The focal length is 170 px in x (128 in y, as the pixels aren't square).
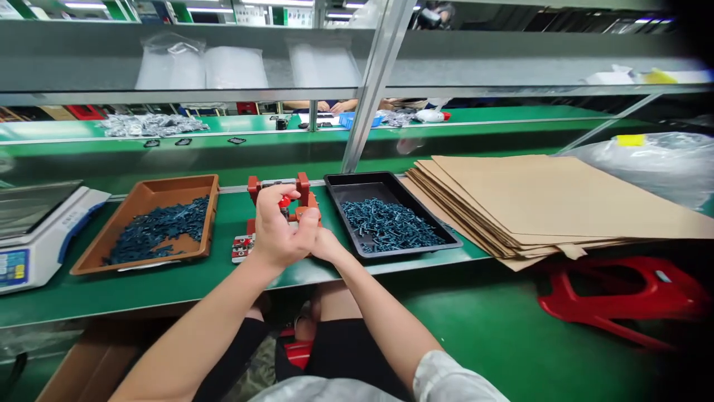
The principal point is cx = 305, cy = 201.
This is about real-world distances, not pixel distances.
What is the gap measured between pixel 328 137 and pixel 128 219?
1133 mm

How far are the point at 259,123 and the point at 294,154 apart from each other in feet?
9.704

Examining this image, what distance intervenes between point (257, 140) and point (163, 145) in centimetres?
49.4

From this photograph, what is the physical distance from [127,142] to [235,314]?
1.328 m

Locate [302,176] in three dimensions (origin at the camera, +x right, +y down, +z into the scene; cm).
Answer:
(-0.5, -6.3, 33.3)

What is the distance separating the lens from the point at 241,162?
3.040ft

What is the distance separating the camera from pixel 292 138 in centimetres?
112.7

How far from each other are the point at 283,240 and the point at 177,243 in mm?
420

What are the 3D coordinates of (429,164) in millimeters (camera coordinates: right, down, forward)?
(471, -184, 659)

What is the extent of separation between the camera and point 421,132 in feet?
4.646

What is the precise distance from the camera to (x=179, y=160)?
822 mm

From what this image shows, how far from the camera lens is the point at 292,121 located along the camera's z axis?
1.249 m

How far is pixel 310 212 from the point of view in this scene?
0.669 feet

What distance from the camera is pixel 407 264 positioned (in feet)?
1.408

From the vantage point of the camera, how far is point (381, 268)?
0.423 metres

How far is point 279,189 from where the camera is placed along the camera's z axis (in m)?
0.178

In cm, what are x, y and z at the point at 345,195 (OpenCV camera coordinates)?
(16.9, -3.1, 72.2)
